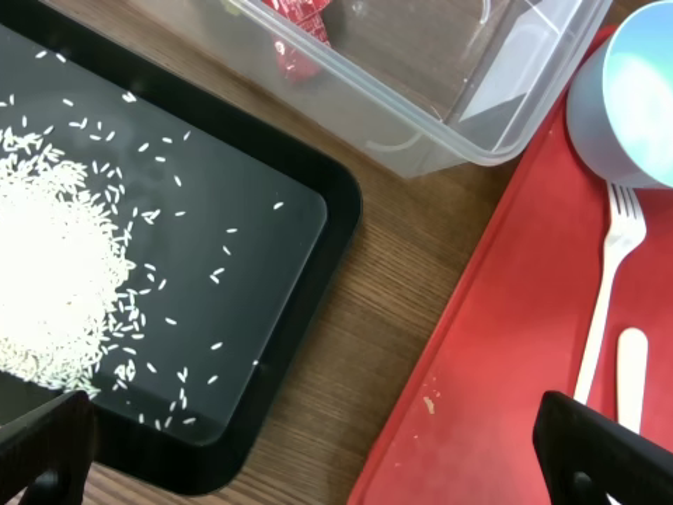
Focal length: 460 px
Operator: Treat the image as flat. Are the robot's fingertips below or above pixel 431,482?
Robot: Above.
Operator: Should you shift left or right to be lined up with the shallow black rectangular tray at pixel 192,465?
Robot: left
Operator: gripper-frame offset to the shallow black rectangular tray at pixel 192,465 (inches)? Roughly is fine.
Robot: left 3; down 5; forward 4
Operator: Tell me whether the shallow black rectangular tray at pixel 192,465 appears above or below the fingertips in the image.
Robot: Below.
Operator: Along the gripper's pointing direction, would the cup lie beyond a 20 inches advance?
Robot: No.
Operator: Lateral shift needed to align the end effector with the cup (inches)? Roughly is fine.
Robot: right 10
